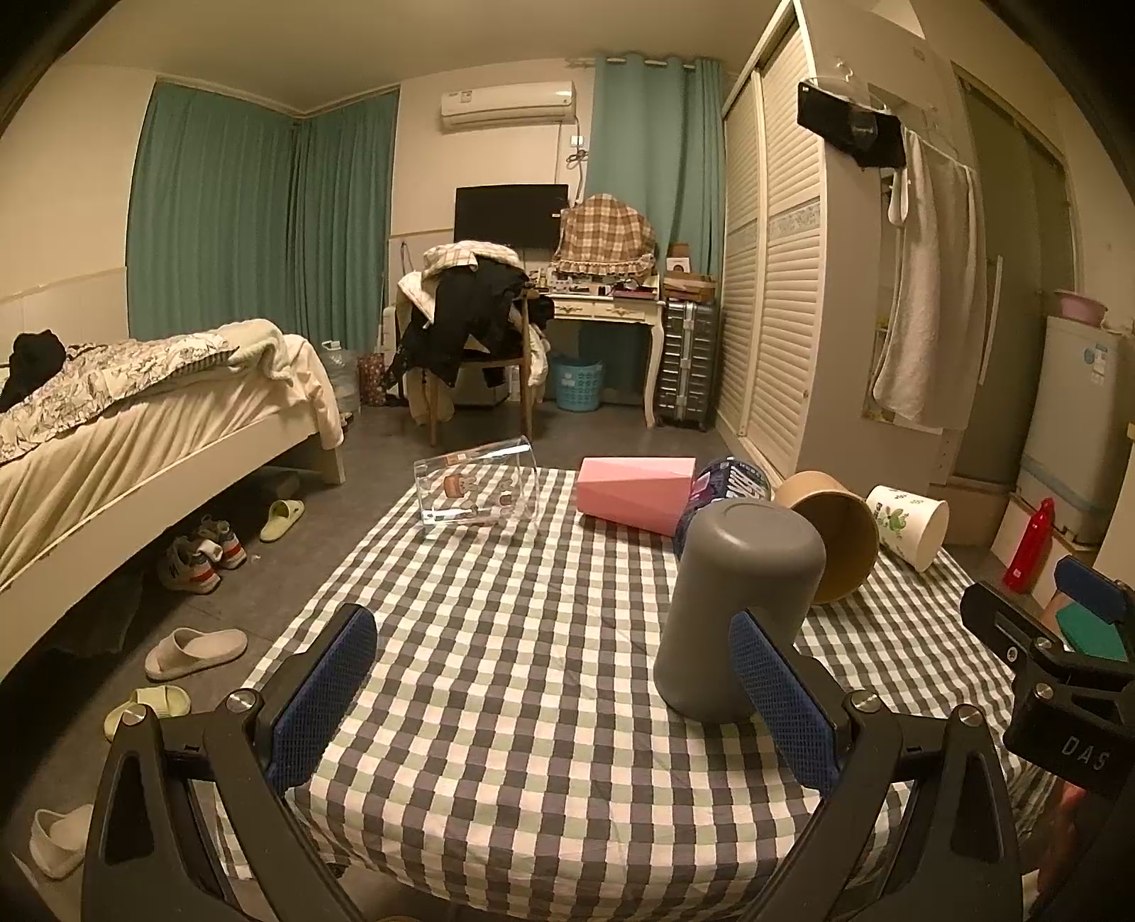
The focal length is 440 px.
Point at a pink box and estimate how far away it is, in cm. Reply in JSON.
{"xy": [644, 494], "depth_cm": 34.5}
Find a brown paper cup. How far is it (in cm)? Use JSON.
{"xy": [837, 513], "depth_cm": 30.3}
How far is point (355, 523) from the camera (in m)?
1.341
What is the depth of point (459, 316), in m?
1.507
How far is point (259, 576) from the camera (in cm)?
102.3
